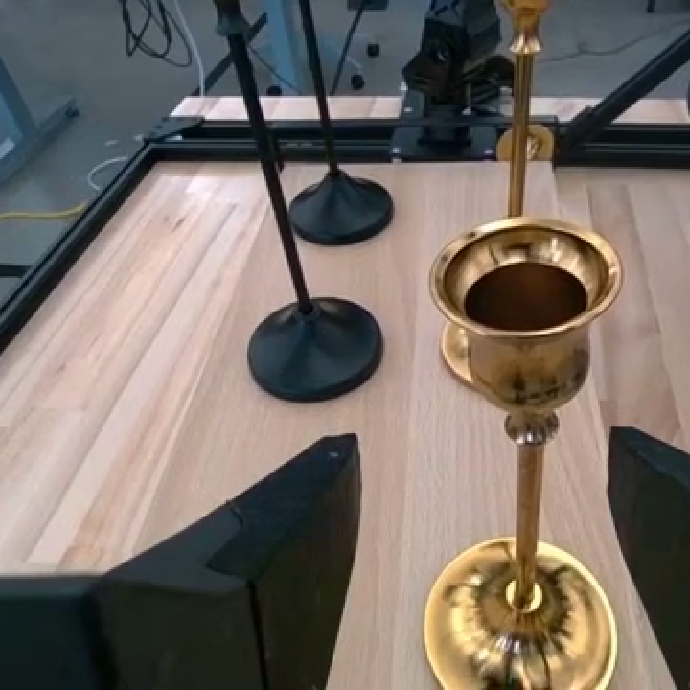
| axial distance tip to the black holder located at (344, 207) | 30.6 cm |
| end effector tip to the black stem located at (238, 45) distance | 17.8 cm |
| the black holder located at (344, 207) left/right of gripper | left |
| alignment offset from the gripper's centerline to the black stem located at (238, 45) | left: 7.7 cm / up: 8.2 cm |
